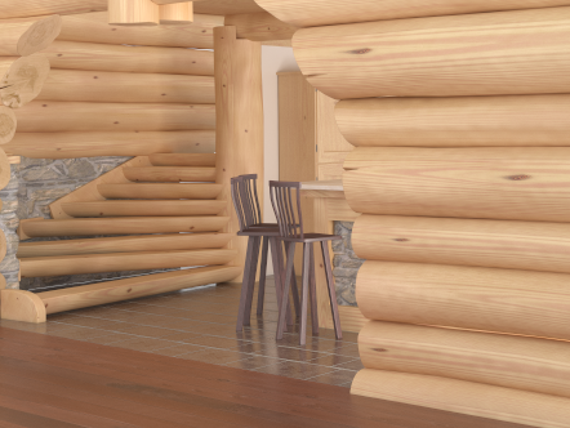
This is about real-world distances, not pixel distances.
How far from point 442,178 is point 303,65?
1.34m

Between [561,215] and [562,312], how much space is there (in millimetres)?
561

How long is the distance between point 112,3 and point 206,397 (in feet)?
10.8

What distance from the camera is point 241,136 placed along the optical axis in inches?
511

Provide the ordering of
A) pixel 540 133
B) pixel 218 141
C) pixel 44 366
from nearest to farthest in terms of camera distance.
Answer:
pixel 540 133, pixel 44 366, pixel 218 141

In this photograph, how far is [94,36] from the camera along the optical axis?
13012 mm

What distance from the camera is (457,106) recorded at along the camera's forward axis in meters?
7.18

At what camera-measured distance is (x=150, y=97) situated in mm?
13741

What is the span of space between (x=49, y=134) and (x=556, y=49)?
7544mm

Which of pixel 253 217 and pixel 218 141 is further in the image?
pixel 218 141

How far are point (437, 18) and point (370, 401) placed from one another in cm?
248

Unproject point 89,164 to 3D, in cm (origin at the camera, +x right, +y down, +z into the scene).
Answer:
(-224, -57, 1322)

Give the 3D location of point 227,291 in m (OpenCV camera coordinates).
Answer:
(-0.61, 0.83, 12.33)

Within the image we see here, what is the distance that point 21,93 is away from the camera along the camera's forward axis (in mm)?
10568

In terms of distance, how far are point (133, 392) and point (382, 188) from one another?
7.08 feet

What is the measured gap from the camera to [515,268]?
6.96 metres

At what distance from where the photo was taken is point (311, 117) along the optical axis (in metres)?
13.3

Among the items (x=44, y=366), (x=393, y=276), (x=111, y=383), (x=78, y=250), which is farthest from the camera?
(x=78, y=250)

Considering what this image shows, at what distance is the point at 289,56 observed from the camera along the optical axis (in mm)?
13743

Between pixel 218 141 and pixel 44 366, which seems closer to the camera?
pixel 44 366

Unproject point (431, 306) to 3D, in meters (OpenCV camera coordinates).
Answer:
(0.92, 0.58, 7.24)

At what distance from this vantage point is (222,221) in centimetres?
1301

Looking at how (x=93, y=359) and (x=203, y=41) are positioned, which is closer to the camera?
(x=93, y=359)
